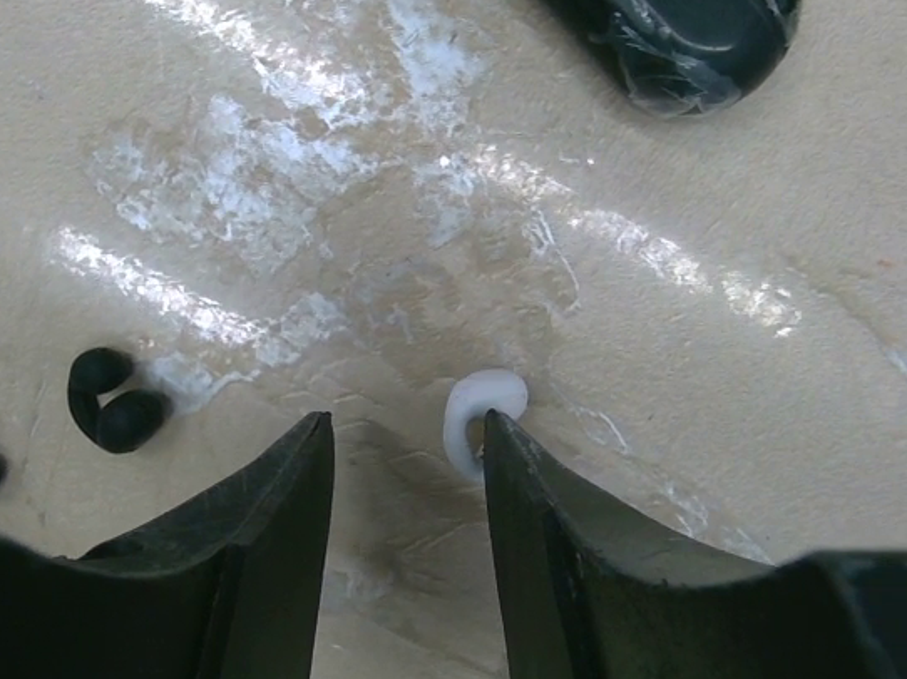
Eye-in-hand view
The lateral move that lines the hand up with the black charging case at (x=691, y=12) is 2.1 in to the right.
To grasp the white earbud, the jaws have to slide right.
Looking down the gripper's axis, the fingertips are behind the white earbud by 0.4 in.
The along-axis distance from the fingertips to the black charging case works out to 1.8 in.
